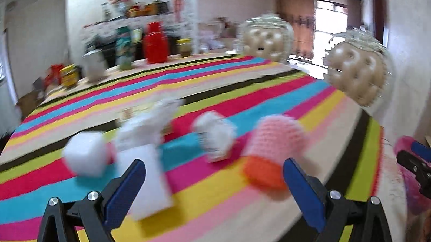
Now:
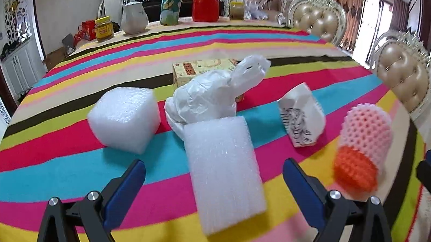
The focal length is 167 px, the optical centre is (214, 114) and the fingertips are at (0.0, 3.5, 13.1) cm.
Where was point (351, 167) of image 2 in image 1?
[257, 171]
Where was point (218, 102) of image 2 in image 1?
[139, 137]
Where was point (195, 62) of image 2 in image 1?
[133, 108]
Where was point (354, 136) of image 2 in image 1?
[258, 145]
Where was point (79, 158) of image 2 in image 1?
[58, 185]
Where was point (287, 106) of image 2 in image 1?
[199, 132]
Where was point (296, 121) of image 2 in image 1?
[206, 142]
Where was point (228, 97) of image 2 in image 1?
[148, 132]
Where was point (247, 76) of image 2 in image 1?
[161, 116]
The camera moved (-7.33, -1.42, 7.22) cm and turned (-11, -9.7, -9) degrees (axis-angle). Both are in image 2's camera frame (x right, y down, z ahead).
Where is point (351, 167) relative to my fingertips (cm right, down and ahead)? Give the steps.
In image 1: (257, 171)
Lens distortion: too large to triangulate
Estimated depth ≈ 13.6 cm
Right of the camera ≈ 15.6 cm
Down from the camera ≈ 6.1 cm
Offset = (right, down, depth) − fingertips = (15.6, 6.1, 13.6) − (0.0, 3.5, 13.1) = (15.6, 2.6, 0.5) cm
Between the fingers? no
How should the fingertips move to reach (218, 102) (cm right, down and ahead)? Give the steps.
In image 1: (139, 137)
Lens distortion: too large to triangulate
Estimated depth ≈ 16.5 cm
Right of the camera = (x − centre x) × depth ÷ focal length = (218 − 214) × 16.5 ÷ 167 = 0.4 cm
Down from the camera = (y − centre y) × depth ÷ focal length = (102 − 114) × 16.5 ÷ 167 = -1.2 cm
Offset = (right, down, depth) − fingertips = (0.4, -1.2, 16.5) − (0.0, 3.5, 13.1) = (0.4, -4.7, 3.4) cm
Between the fingers? no
